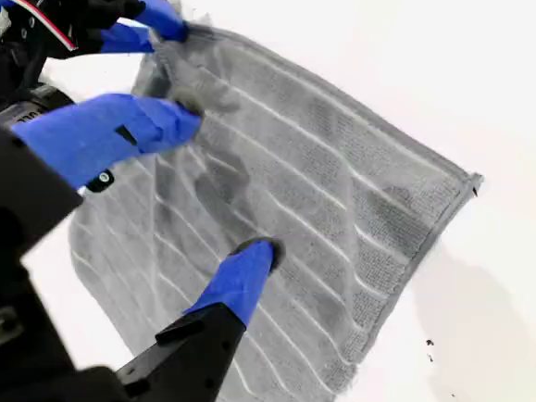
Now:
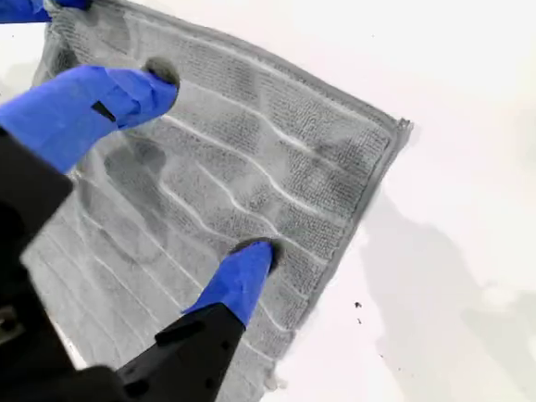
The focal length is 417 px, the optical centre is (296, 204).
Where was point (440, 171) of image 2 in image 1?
[513, 221]
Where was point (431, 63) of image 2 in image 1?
[507, 123]
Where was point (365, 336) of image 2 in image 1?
[430, 375]
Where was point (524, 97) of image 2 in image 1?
out of view
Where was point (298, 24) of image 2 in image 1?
[377, 82]
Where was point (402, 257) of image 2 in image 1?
[471, 300]
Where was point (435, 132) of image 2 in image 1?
[509, 185]
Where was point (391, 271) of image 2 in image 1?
[459, 313]
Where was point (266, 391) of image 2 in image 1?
out of view
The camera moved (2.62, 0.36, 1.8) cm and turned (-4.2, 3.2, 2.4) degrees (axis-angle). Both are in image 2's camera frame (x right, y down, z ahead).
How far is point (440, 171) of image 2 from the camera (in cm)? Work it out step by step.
Match in image 1: (513, 221)
Lens distortion: small
Without the rotation = (513, 221) rotated by (4.2, -3.2, -2.4) degrees = (484, 182)
Disparity in x = 484 − 440 = 44 px
Pixels from centre = 484 − 296 = 188 px
Depth = (focal length × move right − pixels from centre × move ahead) ÷ disparity = (417 × 2.62 − 188 × 1.8) ÷ 44 = (1092.54 − 338.4) ÷ 44 = 754.14 ÷ 44 = 17.1 cm
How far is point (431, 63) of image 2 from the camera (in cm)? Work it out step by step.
Match in image 1: (507, 123)
Lens distortion: small
Without the rotation = (507, 123) rotated by (4.2, -3.2, -2.4) degrees = (478, 85)
Disparity in x = 478 − 431 = 47 px
Pixels from centre = 478 − 296 = 182 px
Depth = (focal length × move right − pixels from centre × move ahead) ÷ disparity = (417 × 2.62 − 182 × 1.8) ÷ 47 = (1092.54 − 327.6) ÷ 47 = 764.94 ÷ 47 = 16.3 cm
